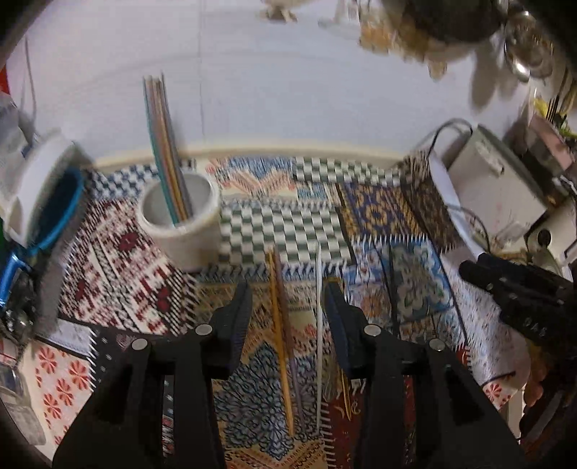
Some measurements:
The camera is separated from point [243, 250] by 29cm.
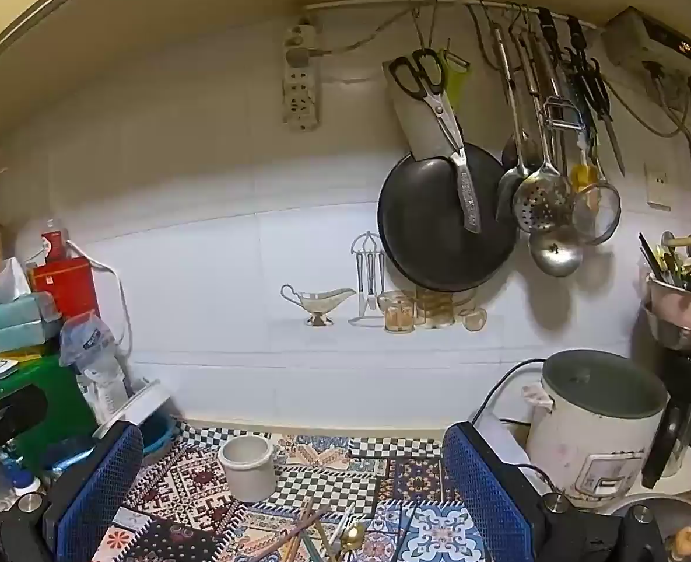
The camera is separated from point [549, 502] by 6cm.
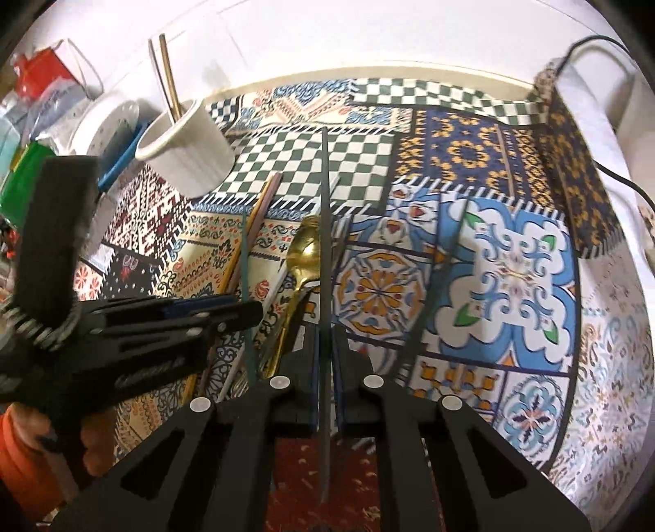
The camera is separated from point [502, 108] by 19cm.
